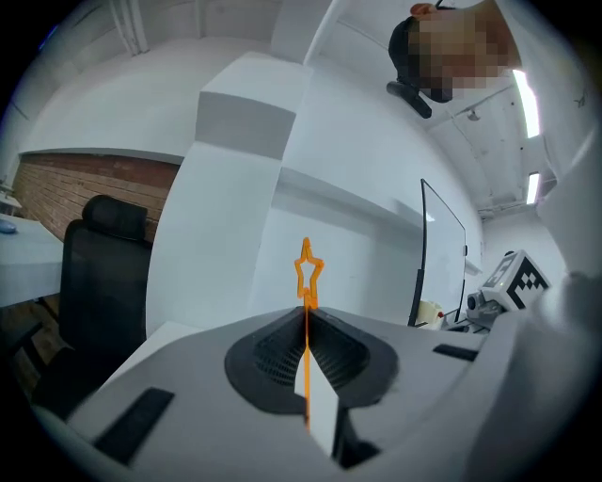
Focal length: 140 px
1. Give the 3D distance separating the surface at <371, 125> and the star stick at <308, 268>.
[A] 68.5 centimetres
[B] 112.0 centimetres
[B]
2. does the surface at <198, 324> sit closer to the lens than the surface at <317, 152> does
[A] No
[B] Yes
[B]
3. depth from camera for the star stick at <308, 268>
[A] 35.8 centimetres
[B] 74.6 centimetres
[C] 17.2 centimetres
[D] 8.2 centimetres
[B]
